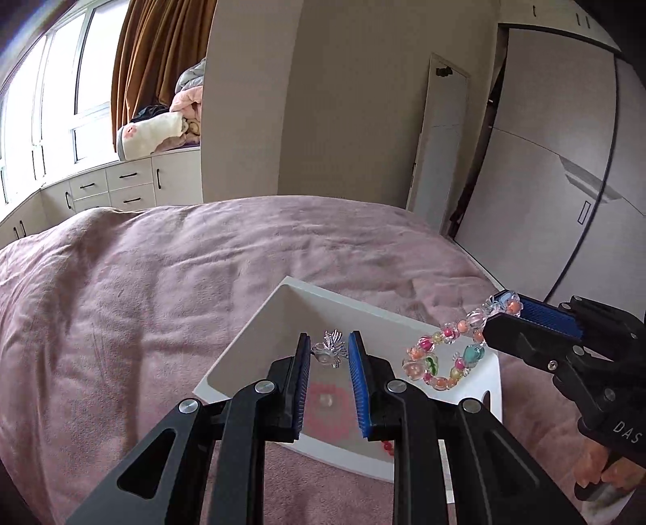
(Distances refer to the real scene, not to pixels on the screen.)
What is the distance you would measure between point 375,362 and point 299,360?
0.103 feet

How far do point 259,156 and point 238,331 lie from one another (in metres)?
0.96

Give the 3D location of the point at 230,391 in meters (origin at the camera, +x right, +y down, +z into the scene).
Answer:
(-0.100, 0.120, 0.229)

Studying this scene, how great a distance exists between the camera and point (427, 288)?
18.26 inches

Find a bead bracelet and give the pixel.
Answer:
(444, 359)

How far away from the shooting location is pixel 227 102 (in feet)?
2.65

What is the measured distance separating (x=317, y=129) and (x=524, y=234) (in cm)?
138.2

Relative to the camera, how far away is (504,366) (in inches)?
12.35

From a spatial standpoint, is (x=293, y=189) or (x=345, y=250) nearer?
(x=345, y=250)

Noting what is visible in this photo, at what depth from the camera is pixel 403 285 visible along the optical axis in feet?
1.53

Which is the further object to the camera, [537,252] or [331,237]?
[537,252]

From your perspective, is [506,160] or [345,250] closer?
[345,250]

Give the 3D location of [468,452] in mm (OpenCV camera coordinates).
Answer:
(40, 48, 47)

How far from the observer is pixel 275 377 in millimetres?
90

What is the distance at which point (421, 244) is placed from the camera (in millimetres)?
592

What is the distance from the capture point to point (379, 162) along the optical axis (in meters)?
1.29

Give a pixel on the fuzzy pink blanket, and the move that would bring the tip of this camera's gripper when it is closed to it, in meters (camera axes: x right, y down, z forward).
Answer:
[162, 283], offset (-0.293, -0.026, 0.245)

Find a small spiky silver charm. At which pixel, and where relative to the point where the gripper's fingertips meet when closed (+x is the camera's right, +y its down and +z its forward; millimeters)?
(329, 351), offset (2, 4, -5)

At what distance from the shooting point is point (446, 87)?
1070mm

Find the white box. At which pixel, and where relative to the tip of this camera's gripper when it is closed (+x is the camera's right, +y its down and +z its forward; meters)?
(258, 347), offset (-0.078, 0.045, 0.143)

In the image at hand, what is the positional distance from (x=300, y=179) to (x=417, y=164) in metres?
0.73
